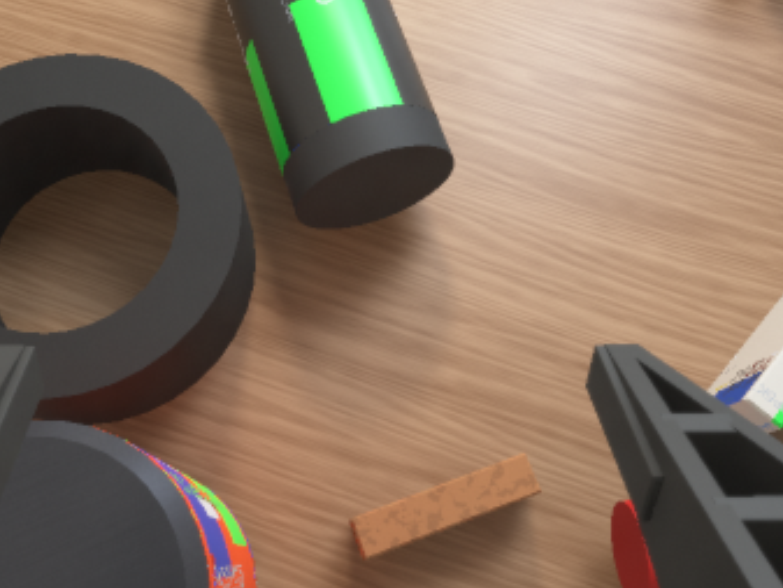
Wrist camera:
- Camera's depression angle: 72°
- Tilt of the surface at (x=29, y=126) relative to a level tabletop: 90°
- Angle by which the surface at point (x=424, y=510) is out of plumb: 90°
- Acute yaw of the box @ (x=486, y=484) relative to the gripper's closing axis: 20°
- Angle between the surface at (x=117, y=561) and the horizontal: 0°
